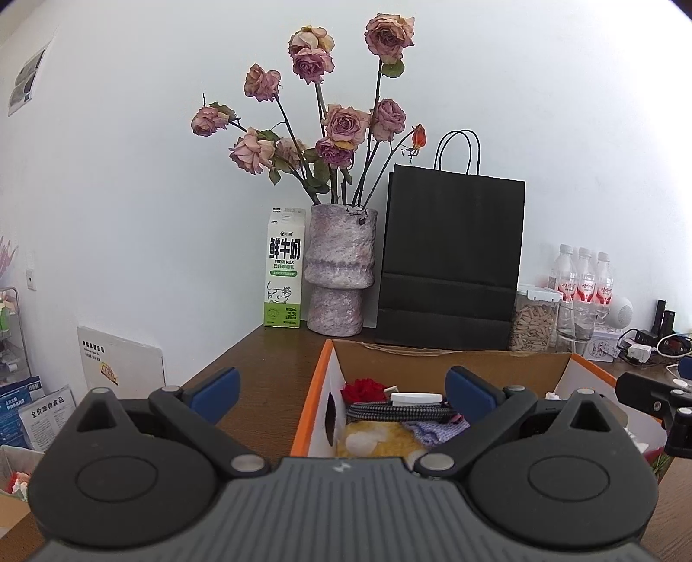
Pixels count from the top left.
Question: Check whether the milk carton at (282, 282) measures more than 2 inches from side to side. Answer yes or no.
Answer: Yes.

Question: Which one's nearer, the cardboard box at (411, 369) or the milk carton at (282, 282)? Reply in plain English.
Answer: The closer one is the cardboard box.

Question: Depth to the red fabric flower at (363, 391), please. Reply in plain English.
Answer: About 12.8 inches.

Question: how far apart the cardboard box at (411, 369) and the milk carton at (282, 282)
Reply in plain English.
Answer: They're about 13.3 inches apart.

Question: I'm curious how long the milk carton at (282, 282) is. Reply in plain English.
Answer: around 9.2 inches

